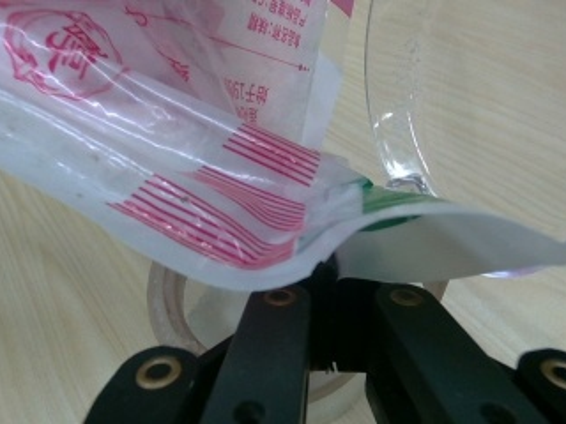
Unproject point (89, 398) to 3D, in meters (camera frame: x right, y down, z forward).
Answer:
(-0.101, 0.097, 0.199)

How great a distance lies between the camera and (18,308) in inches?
9.28

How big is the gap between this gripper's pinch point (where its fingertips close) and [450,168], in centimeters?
17.1

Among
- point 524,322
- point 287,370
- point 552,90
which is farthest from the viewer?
point 552,90

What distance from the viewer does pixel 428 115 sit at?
277 millimetres

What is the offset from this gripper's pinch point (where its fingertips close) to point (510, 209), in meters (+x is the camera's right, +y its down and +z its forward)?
(0.125, -0.008, 0.114)

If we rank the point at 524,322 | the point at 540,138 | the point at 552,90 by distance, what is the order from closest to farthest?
1. the point at 524,322
2. the point at 540,138
3. the point at 552,90

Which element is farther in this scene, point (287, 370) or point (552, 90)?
point (552, 90)

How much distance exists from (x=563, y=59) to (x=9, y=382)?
430 mm

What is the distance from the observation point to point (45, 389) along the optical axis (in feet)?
0.674

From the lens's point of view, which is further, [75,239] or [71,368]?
[75,239]

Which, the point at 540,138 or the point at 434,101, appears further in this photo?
the point at 434,101

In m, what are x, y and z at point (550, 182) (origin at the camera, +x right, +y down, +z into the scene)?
(0.164, -0.018, 0.232)

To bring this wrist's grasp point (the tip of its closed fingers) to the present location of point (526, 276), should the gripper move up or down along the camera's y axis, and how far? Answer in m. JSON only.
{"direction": "down", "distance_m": 0.028}

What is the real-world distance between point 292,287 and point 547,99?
11.15 inches

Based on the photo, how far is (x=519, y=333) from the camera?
0.188m

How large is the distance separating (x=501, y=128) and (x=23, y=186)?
352 mm

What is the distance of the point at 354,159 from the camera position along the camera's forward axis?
0.264 m

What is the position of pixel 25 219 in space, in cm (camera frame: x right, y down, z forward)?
(-18.4, 0.6, 27.5)

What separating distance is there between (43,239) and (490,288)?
0.925 ft

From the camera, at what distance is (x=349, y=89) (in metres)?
0.305

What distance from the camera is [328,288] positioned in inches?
3.27

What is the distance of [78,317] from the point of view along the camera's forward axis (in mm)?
226

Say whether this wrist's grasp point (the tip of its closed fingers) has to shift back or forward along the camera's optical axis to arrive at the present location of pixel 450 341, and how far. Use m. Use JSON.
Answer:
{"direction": "back", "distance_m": 0.053}

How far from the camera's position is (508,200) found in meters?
0.230

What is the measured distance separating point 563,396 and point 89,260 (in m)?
0.255

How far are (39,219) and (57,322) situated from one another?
0.086 meters
